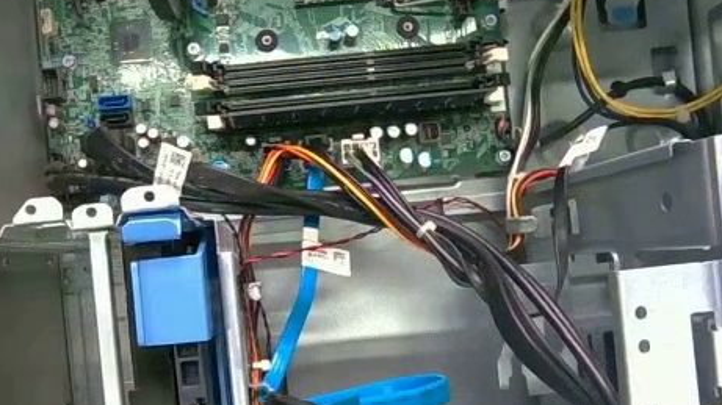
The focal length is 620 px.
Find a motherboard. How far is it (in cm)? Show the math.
Position in the image: (227, 17)
Opposite edges: (39, 28), (501, 28)
Apparent size = 501 − 39 = 462 px
True size ≈ 24.4 cm
Distance from the camera = focal length × true size / apparent size = 620 × 24.4 / 462 = 32.7 cm
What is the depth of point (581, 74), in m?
0.303
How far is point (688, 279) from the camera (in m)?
0.182
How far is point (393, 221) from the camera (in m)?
0.271
